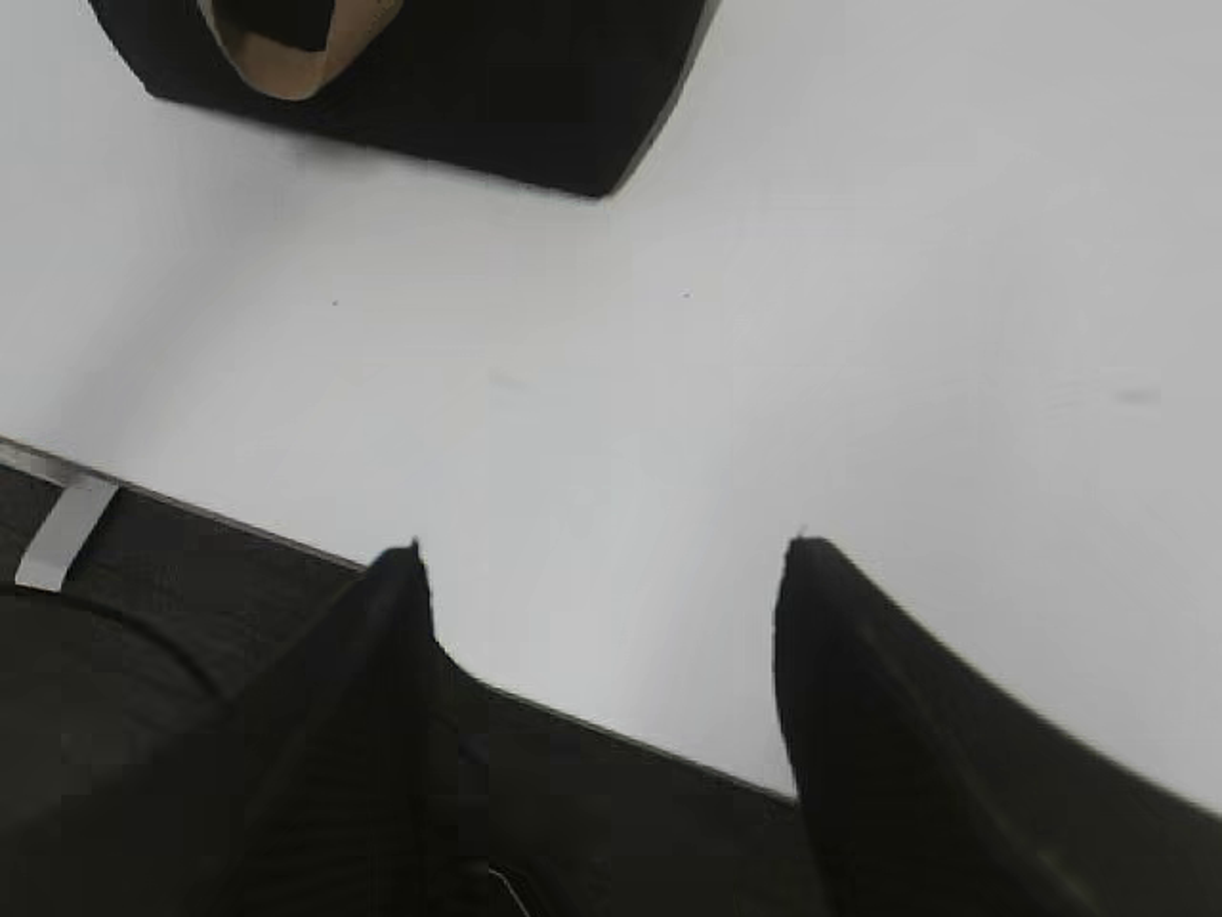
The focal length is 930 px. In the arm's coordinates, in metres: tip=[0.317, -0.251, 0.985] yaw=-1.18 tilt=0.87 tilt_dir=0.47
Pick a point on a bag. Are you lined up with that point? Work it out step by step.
Bag: at (497, 88)
Where the gripper would land if lowered straight down: (654, 769)
Gap right in the picture ~ -0.051 m
Gap up in the picture ~ 0.248 m
Picture right, in the arm's axes = (cos(yaw), sin(yaw)) = (cos(-1.18), sin(-1.18)) = (0.381, -0.925)
Picture up, in the arm's axes = (-sin(yaw), cos(yaw)) = (0.925, 0.381)
Move = gap right * picture right + gap up * picture up = -0.051 * (0.381, -0.925) + 0.248 * (0.925, 0.381) = (0.210, 0.142) m
New position = tip + move = (0.317, -0.251) + (0.210, 0.142) = (0.527, -0.109) m
Length of the move = sqrt(0.210**2 + 0.142**2) = 0.254 m
Lined up (within 0.02 m)? 0.254 >= 0.02, so no
